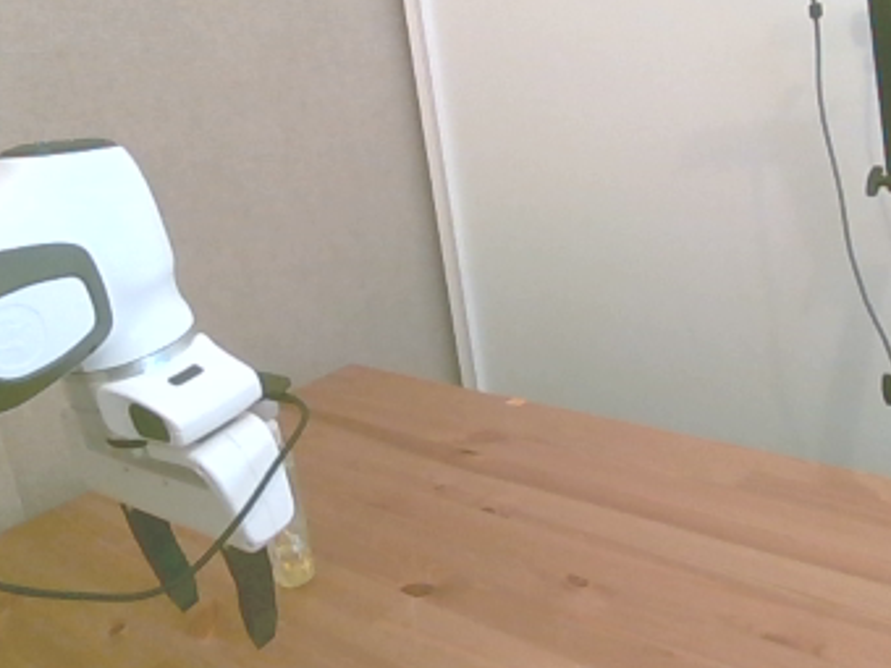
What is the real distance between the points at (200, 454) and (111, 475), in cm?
14.1
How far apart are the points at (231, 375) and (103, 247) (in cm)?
10.6
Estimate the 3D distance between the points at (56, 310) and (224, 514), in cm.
16.1
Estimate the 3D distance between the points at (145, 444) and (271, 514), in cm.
9.3
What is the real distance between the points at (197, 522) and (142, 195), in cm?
20.7
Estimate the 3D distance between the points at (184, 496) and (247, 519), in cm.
6.1
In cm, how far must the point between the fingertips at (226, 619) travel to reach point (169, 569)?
5.4
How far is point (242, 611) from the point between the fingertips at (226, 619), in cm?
5.6
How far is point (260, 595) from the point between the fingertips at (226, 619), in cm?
6.4
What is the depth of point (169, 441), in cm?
60.1
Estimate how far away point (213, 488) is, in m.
0.62
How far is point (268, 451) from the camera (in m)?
0.62
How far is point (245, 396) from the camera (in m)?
0.62
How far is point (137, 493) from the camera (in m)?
0.69
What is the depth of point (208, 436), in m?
0.61
